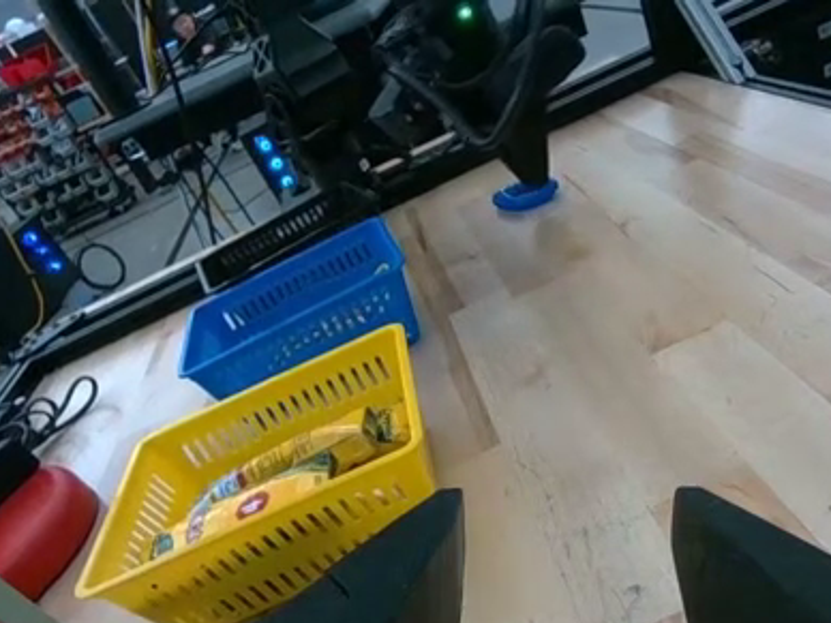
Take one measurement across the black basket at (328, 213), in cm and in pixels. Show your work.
Physical size: about 17.2 cm
Opposite edges: (199, 277), (367, 193)
Apparent size = sqrt((367 - 199)^2 + (277 - 193)^2) = 188 px
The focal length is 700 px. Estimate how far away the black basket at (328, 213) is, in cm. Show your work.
Distance from the camera = focal length * physical size / apparent size = 700 * 17.2 / 188 = 64.0 cm
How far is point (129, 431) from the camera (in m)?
0.522
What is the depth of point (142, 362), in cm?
62.4
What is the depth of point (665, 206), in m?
0.480
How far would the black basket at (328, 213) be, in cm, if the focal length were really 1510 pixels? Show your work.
Distance from the camera = focal length * physical size / apparent size = 1510 * 17.2 / 188 = 138.1 cm
